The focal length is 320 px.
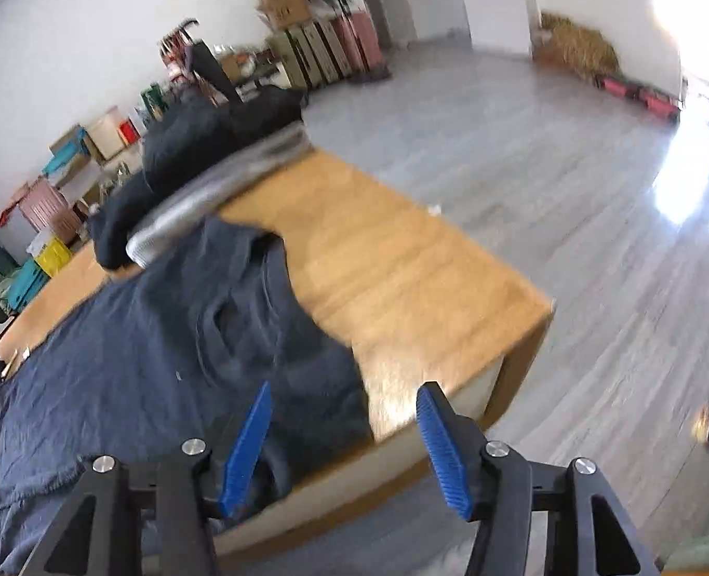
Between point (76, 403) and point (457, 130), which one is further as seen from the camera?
point (457, 130)

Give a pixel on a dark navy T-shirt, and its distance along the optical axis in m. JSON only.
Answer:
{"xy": [140, 355], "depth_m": 0.261}

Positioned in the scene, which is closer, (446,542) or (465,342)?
(465,342)

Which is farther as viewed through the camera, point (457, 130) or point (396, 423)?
point (457, 130)

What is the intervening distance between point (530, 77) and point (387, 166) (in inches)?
70.25

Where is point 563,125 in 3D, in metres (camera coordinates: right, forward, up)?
(1.058, 1.204, 0.824)

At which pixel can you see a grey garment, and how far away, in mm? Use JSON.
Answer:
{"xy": [216, 187], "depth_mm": 403}

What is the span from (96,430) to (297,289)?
0.244m

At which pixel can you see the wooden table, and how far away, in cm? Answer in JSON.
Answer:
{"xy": [405, 271], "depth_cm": 26.2}

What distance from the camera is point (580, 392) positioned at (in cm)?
49.5

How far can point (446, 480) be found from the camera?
7.1 centimetres

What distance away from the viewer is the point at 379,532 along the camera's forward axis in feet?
1.445

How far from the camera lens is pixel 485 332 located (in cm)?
20.8

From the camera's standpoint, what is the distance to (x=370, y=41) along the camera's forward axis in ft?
7.006

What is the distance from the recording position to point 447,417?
0.086m

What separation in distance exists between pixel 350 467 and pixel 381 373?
2.64 inches

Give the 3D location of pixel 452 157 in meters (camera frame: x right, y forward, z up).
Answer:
(0.390, 1.149, 0.516)

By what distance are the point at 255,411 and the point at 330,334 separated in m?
0.151

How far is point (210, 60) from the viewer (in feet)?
4.865

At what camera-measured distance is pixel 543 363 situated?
56.1 cm
